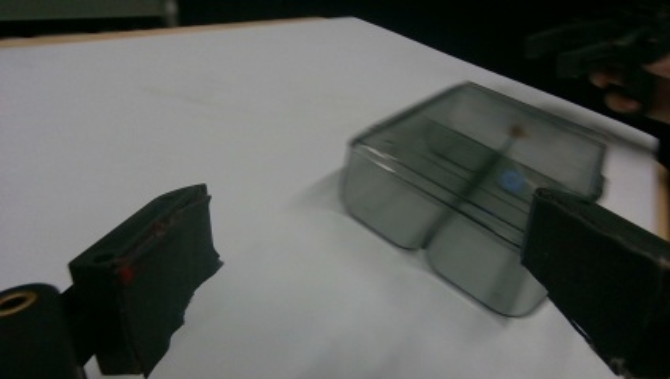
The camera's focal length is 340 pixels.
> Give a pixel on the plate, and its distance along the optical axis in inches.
Not in this picture
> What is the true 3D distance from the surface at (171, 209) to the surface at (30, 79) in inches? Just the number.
11.7
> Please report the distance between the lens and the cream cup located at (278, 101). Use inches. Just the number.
No cream cup in view
